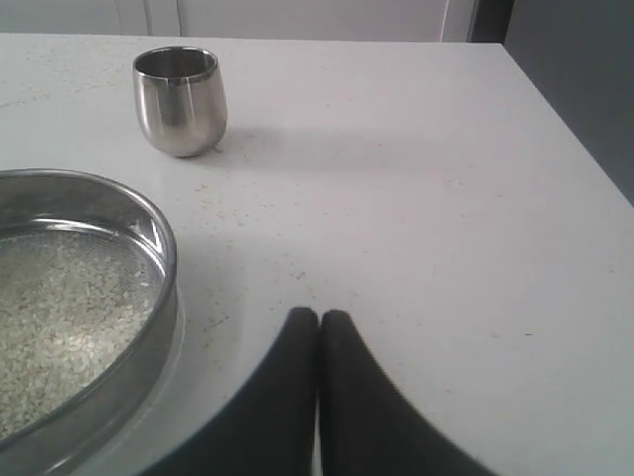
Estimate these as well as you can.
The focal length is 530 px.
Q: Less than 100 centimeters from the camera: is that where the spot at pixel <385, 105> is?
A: yes
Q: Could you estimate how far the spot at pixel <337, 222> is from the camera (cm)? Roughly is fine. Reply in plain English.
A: The spot at pixel <337, 222> has a depth from the camera of 41 centimeters.
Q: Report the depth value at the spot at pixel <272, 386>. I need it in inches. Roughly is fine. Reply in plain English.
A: The depth of the spot at pixel <272, 386> is 3 inches.
